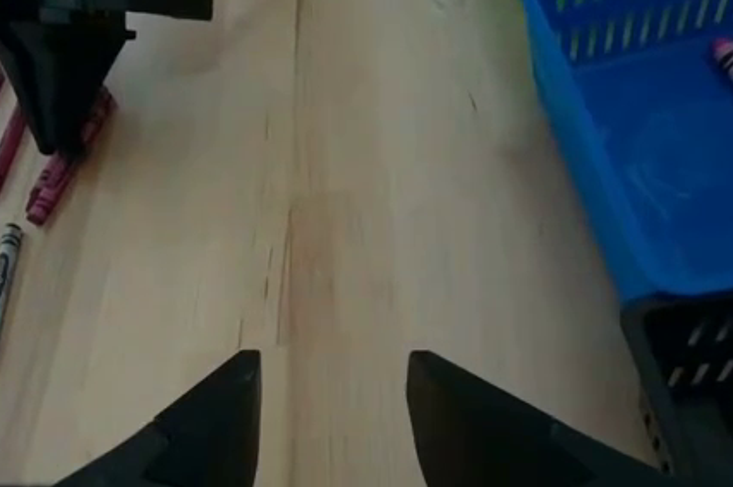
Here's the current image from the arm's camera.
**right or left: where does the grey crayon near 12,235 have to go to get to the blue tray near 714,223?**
right

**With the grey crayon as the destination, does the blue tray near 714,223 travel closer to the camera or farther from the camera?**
farther

